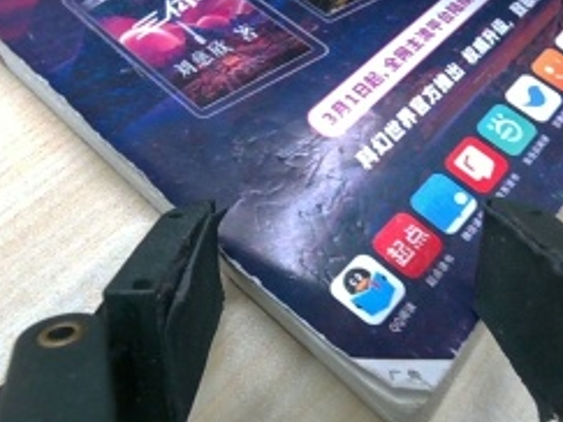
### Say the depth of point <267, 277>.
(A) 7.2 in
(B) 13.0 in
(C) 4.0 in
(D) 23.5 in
C

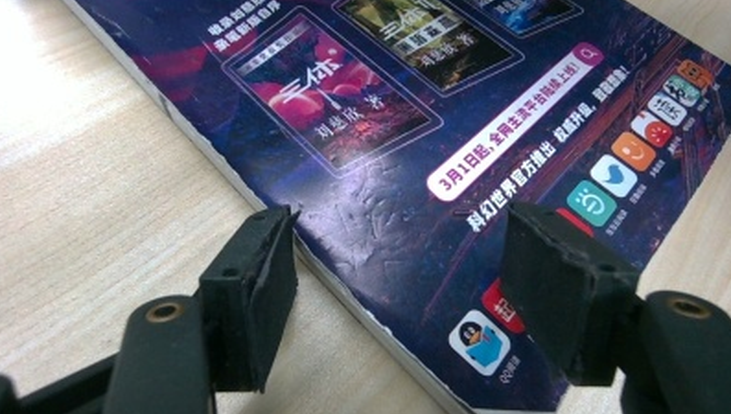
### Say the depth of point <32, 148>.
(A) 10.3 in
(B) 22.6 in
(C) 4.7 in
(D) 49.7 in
C

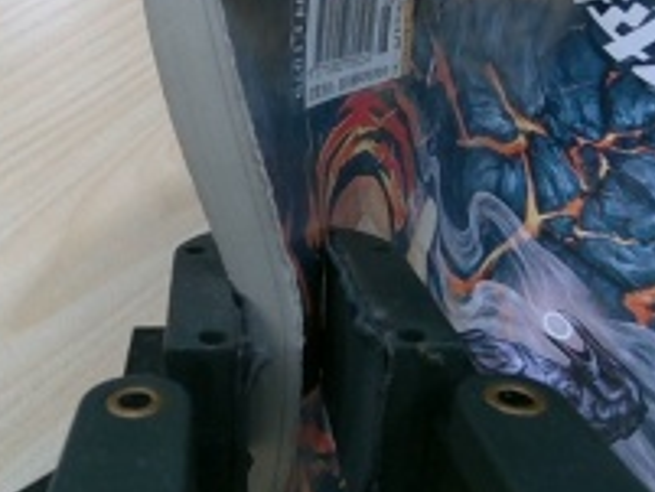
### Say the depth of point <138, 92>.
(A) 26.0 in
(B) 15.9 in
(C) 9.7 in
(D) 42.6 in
C

